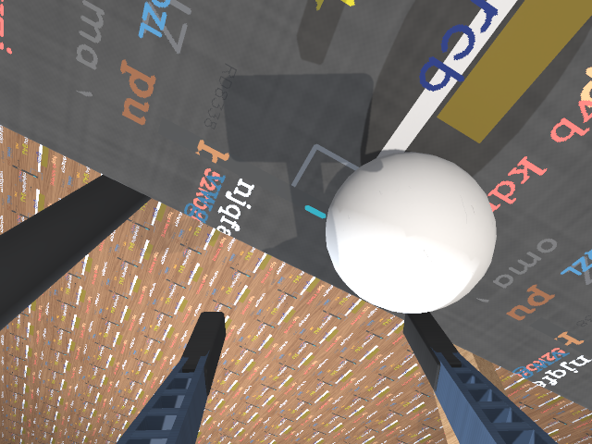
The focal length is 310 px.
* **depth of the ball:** 9 centimeters
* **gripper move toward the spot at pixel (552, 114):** 9 centimeters to the right, 8 centimeters up, 2 centimeters forward
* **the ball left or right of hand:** right
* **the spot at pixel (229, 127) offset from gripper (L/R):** 4 centimeters to the left
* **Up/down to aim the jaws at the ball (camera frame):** up
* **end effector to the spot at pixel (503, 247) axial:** 3 centimeters
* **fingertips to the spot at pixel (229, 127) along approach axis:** 4 centimeters
